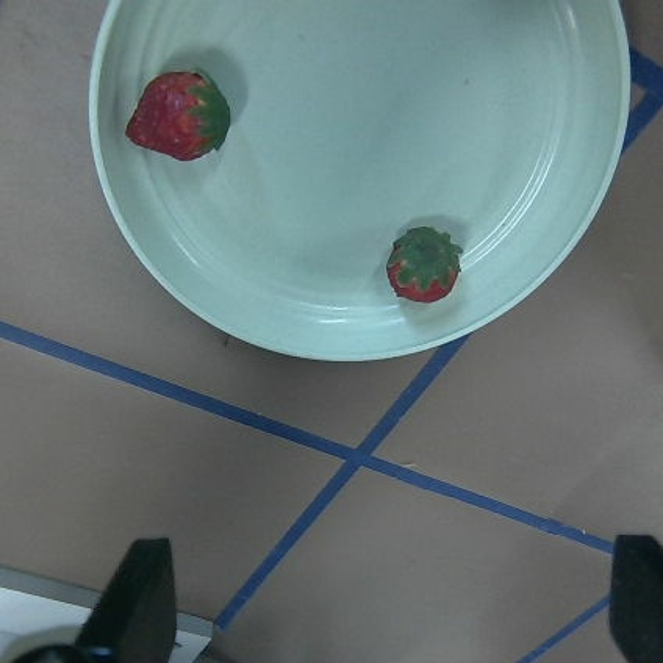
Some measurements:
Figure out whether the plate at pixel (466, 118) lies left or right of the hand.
Looks like right.
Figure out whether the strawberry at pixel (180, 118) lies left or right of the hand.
Looks like left.
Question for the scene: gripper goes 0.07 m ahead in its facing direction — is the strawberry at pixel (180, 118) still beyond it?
yes
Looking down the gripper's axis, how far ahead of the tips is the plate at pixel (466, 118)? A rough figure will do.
It's 6 in.
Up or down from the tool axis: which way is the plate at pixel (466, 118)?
You'd move up.
